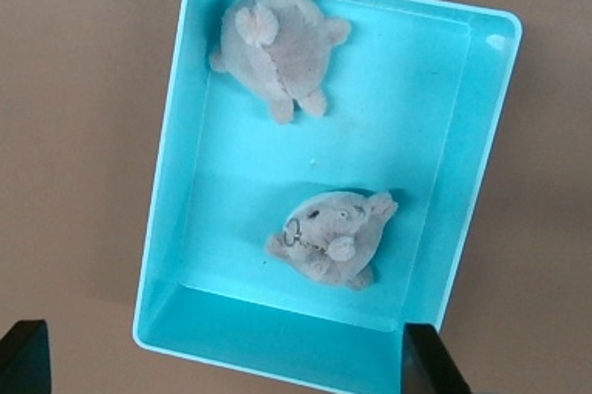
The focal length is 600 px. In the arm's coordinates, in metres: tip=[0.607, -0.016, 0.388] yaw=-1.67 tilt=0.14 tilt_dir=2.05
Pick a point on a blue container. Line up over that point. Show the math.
Blue container: pixel (169, 173)
Going straight down, the gripper lands at: (300, 129)
Error right in the picture ≈ -0.104 m
Error up in the picture ≈ -0.024 m
Picture right, in the arm's axes = (cos(yaw), sin(yaw)) = (cos(-1.67), sin(-1.67)) = (-0.099, -0.995)
Picture up, in the arm's axes = (-sin(yaw), cos(yaw)) = (0.995, -0.099)
Move = error right × picture right + error up × picture up = -0.104 × (-0.099, -0.995) + (-0.024) × (0.995, -0.099) = (-0.014, 0.106) m
New position = tip + move = (0.607, -0.016) + (-0.014, 0.106) = (0.593, 0.090) m
Length of the move = √((-0.014)² + 0.106²) = 0.107 m
Already lined up (within 0.02 m)? 0.107 ≥ 0.02, so no
